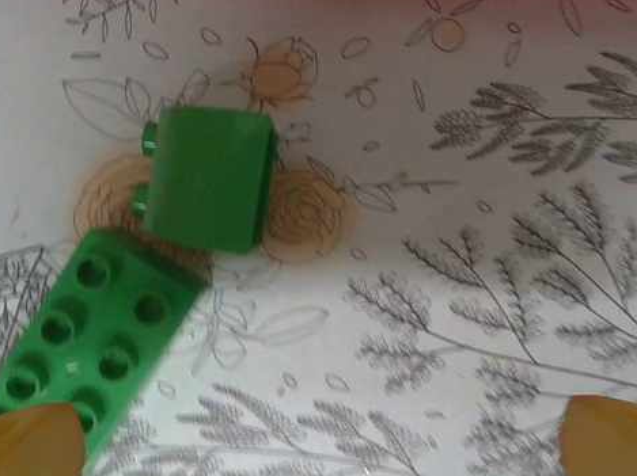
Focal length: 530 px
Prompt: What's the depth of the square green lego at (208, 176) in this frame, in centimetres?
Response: 11.9 centimetres

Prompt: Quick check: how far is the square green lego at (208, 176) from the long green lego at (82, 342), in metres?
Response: 0.052 metres

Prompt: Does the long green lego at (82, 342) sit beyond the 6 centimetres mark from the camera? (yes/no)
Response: Yes

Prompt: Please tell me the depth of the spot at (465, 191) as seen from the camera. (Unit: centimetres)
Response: 14.8 centimetres

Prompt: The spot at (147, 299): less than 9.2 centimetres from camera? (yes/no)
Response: No

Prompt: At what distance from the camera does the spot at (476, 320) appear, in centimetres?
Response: 15.0 centimetres

